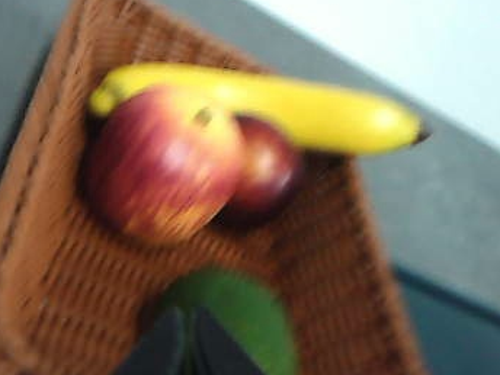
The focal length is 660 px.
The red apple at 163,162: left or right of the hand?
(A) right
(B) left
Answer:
B
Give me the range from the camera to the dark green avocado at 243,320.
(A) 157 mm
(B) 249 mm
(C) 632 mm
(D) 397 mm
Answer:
B
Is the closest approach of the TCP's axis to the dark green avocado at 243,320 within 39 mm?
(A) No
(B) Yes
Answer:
A
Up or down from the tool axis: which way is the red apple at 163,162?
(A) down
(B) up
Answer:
A
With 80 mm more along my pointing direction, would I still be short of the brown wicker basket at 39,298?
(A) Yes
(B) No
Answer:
A
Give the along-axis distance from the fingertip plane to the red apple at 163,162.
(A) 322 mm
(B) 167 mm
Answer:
B
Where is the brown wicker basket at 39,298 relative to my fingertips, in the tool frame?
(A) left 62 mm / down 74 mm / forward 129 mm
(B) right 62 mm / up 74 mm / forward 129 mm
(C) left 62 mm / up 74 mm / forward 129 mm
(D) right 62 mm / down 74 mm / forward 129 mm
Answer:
A
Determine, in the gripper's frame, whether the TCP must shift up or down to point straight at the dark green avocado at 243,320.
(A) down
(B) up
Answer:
A
